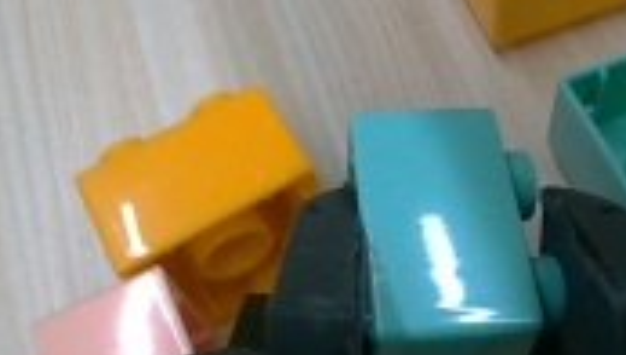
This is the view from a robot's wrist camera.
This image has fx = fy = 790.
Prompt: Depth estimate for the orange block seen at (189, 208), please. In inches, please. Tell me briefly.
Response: 4.6 inches, roughly.

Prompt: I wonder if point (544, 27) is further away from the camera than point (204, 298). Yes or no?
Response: yes

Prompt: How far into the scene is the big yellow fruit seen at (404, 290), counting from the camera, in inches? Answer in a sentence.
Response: This image doesn't seem to have a big yellow fruit in it.

